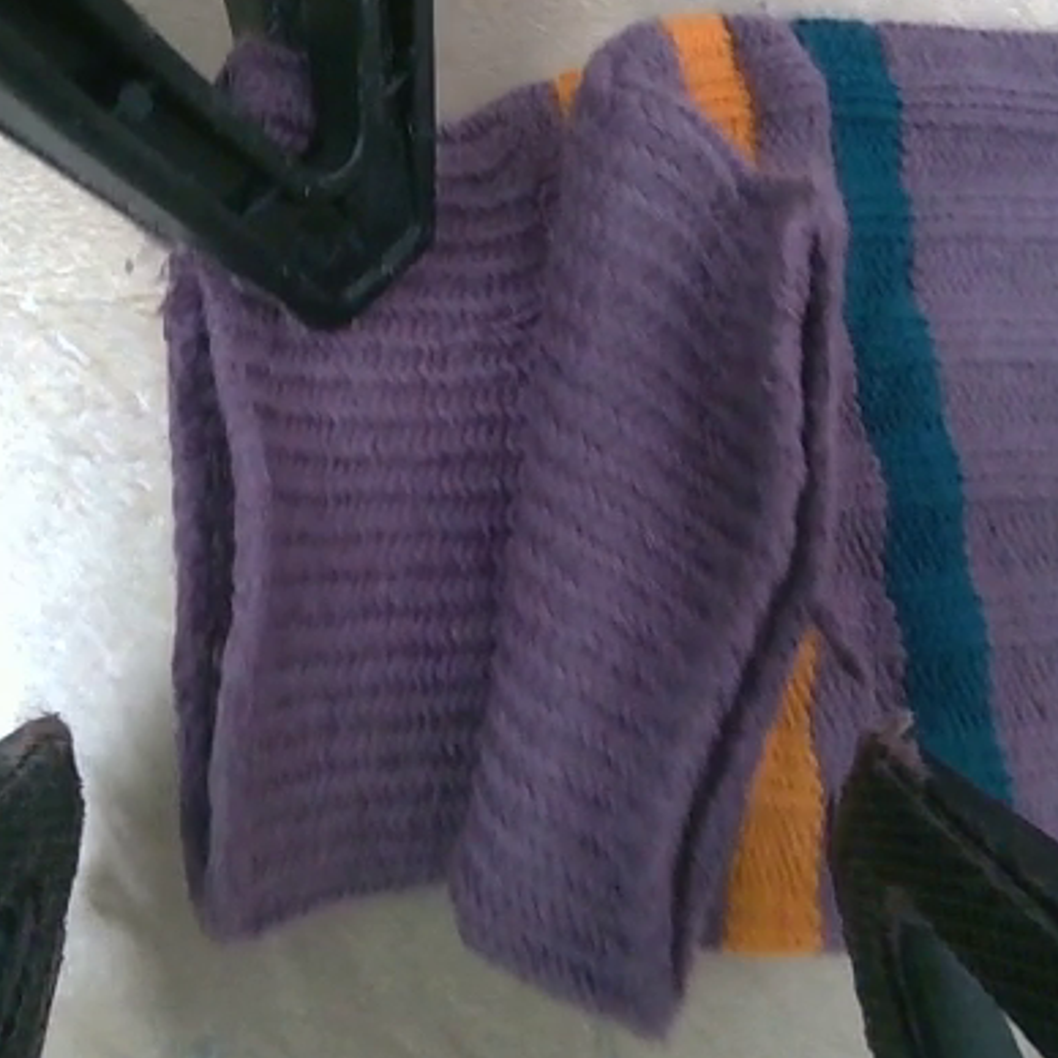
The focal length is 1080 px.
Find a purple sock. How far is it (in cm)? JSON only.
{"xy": [516, 593], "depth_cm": 10.2}
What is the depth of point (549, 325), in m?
0.104
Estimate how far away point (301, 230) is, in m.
0.088
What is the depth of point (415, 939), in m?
0.109
